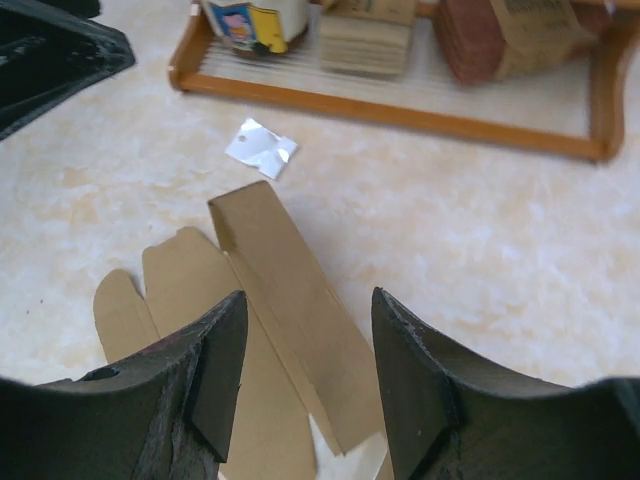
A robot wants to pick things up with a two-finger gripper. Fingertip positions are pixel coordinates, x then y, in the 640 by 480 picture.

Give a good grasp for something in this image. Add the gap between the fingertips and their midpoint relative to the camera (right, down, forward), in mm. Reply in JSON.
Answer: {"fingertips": [[262, 325], [338, 274]], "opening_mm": 71, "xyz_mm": [-14, 44, 307]}

